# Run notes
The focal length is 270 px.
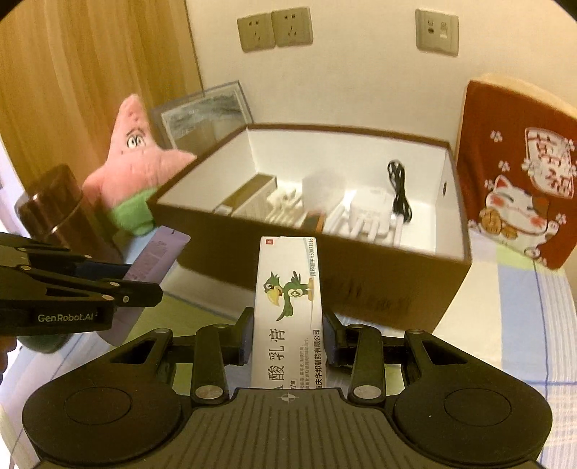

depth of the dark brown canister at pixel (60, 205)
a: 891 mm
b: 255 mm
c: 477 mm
b
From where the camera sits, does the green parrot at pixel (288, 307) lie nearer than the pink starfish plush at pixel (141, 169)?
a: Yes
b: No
a
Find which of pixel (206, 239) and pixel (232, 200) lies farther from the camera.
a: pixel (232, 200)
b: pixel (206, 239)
a
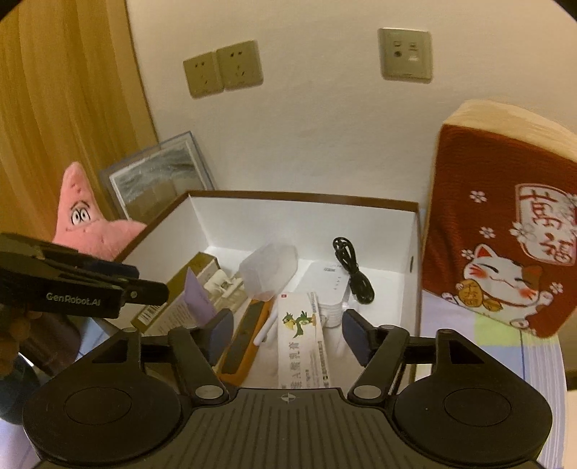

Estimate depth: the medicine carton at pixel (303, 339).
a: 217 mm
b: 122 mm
a
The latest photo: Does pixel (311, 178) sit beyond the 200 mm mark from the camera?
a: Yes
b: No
a
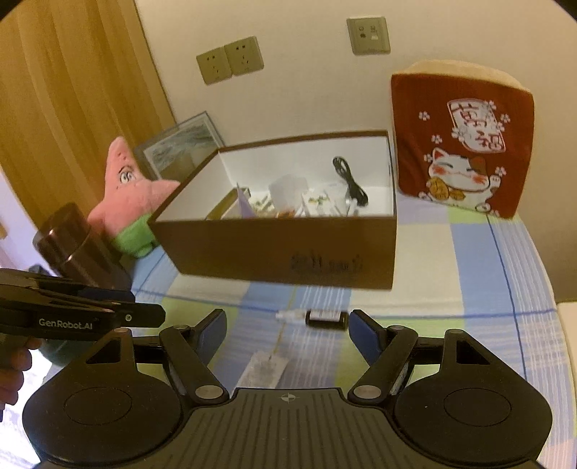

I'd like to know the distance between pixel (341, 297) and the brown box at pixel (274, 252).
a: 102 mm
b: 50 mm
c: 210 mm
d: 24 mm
a
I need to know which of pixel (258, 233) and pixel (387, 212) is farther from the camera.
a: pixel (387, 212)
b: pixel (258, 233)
a
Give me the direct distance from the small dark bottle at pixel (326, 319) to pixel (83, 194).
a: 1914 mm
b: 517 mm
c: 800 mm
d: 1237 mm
b
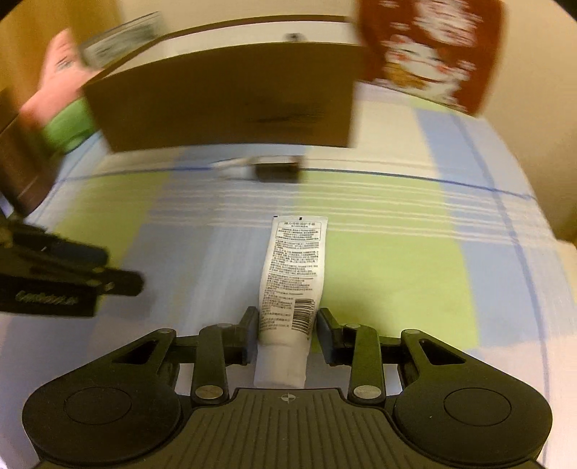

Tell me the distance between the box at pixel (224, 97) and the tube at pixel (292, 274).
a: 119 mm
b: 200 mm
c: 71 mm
b
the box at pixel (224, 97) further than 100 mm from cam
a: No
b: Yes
b
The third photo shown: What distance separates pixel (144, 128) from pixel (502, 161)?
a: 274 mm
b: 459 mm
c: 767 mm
c
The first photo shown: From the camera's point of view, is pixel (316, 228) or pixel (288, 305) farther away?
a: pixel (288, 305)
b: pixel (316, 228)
b
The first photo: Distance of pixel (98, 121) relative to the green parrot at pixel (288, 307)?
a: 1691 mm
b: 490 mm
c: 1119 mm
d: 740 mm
b
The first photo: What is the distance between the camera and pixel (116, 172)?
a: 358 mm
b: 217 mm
a
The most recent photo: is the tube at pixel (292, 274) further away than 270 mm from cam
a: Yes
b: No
b
